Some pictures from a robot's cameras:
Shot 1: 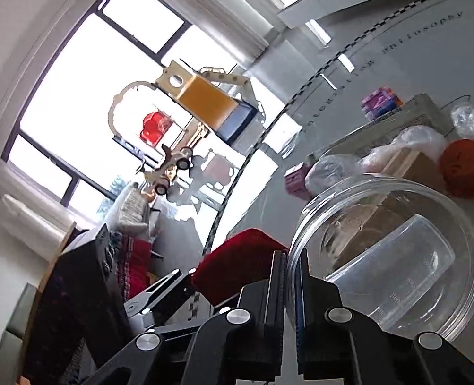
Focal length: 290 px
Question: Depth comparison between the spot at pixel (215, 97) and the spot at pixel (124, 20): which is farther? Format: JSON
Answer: {"result": "spot at pixel (124, 20)"}

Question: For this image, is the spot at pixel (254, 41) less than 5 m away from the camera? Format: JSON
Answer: {"result": true}

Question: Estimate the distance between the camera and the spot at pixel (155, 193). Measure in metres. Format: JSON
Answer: {"result_m": 3.06}

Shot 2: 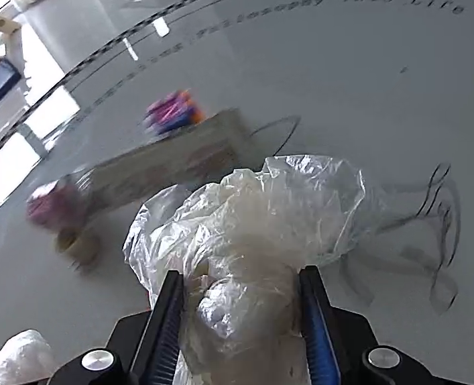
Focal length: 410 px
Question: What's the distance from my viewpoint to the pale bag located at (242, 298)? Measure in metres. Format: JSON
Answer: {"result_m": 0.11}

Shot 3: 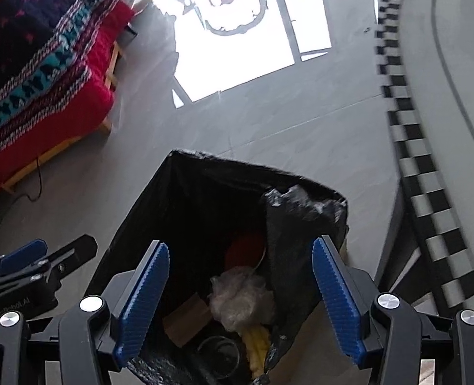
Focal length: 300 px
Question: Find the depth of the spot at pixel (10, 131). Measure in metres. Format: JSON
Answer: {"result_m": 0.85}

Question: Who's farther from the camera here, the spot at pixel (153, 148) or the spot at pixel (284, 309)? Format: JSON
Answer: {"result": "spot at pixel (153, 148)"}

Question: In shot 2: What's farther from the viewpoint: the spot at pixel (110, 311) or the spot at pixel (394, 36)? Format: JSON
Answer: {"result": "spot at pixel (394, 36)"}

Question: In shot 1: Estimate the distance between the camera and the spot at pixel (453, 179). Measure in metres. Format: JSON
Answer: {"result_m": 0.16}

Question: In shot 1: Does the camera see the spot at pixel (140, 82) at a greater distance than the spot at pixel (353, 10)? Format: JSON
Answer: {"result": true}

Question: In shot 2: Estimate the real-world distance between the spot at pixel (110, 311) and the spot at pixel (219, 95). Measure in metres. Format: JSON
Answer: {"result_m": 0.21}

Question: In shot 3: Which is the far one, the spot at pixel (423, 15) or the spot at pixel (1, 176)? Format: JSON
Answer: {"result": "spot at pixel (1, 176)"}

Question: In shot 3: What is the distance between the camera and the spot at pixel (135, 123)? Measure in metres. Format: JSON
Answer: {"result_m": 0.99}

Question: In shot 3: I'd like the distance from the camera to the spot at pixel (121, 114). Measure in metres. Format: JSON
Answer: {"result_m": 1.07}

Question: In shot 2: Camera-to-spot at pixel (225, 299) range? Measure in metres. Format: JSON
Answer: {"result_m": 0.12}

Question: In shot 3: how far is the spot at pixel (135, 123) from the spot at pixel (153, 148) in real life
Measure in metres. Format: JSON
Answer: {"result_m": 0.18}

